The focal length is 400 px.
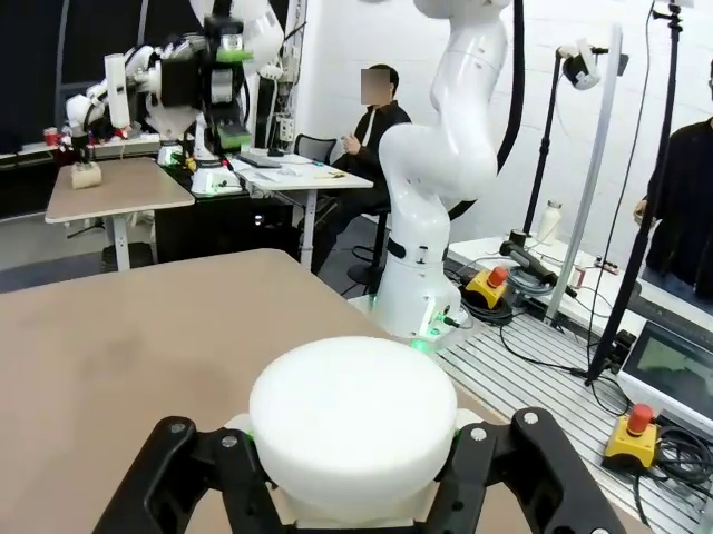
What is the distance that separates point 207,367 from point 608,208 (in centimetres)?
239.1

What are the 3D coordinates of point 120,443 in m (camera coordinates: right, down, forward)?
(-0.218, 0.157, 0.308)

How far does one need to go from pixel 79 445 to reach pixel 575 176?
101.37 inches

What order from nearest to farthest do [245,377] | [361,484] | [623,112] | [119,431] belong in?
1. [361,484]
2. [119,431]
3. [245,377]
4. [623,112]

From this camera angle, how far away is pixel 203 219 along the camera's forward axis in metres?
1.674

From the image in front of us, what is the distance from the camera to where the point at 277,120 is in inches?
178.76

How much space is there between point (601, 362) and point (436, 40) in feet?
9.845

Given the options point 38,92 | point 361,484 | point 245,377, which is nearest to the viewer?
point 361,484

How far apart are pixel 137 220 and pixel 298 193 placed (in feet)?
6.509

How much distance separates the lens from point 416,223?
705 mm

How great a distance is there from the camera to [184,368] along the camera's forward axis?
0.424 m

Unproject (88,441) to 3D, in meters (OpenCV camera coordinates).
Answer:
(-0.251, 0.157, 0.298)

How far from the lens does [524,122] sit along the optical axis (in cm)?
240.7

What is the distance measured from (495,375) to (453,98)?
498mm

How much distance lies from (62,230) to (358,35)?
134.53 inches

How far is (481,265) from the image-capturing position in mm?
1047

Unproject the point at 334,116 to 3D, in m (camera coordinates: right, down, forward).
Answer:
(-0.212, -1.629, 3.939)

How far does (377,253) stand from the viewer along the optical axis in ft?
9.272

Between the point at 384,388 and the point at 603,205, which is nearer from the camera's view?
the point at 384,388

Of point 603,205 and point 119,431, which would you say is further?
point 603,205

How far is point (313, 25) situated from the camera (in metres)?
3.956

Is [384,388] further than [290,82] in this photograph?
No

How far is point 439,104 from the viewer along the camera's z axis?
2.053ft
